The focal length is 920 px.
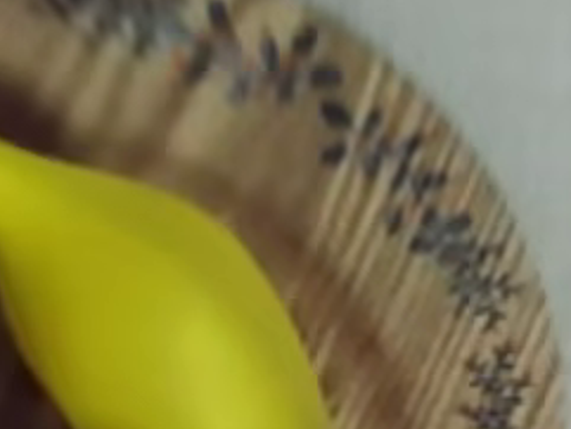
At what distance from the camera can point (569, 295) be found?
0.290m

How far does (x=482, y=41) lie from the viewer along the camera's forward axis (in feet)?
0.890

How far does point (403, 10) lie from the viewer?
0.264 metres

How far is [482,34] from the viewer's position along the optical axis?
0.890 feet
